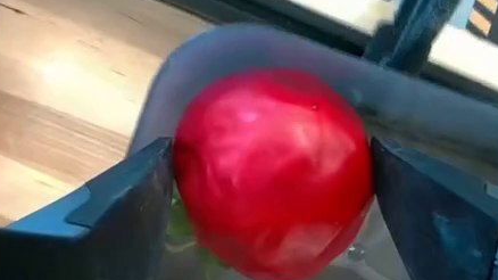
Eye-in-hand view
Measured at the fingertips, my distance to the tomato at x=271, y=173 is 1.7 cm.
